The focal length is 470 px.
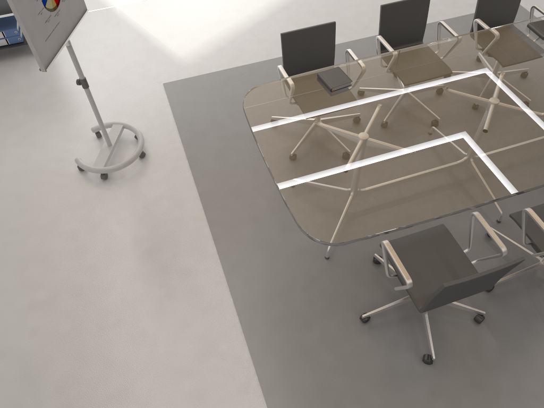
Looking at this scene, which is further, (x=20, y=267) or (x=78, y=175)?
(x=78, y=175)

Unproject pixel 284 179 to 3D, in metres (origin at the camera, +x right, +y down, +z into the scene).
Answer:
(0.07, -0.13, 2.58)

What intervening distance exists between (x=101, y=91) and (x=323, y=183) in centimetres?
263

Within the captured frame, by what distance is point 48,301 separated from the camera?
2.96 meters

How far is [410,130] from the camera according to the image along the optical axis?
2799 millimetres

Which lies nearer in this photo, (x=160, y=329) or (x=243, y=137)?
(x=160, y=329)

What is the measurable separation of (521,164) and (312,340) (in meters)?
1.54

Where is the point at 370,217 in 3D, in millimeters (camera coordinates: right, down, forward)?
(503, 67, 2416)

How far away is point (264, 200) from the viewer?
3.42 meters

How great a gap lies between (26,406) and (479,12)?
4150 mm

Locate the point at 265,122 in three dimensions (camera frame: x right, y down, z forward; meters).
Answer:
(-0.04, -0.49, 2.87)

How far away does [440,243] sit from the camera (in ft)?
8.71

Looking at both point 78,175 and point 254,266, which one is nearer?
point 254,266

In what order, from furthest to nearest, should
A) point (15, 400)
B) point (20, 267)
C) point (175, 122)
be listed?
point (175, 122), point (20, 267), point (15, 400)

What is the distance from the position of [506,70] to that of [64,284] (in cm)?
322

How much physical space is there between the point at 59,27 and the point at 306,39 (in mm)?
1638

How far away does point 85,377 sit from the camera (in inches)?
105

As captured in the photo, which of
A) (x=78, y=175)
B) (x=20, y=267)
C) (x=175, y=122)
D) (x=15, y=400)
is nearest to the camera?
(x=15, y=400)

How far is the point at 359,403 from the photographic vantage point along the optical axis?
8.34 ft

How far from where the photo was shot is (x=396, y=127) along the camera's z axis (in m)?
2.82

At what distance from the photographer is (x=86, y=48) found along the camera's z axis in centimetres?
466

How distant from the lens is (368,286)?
9.76ft

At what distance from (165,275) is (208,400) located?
85 cm
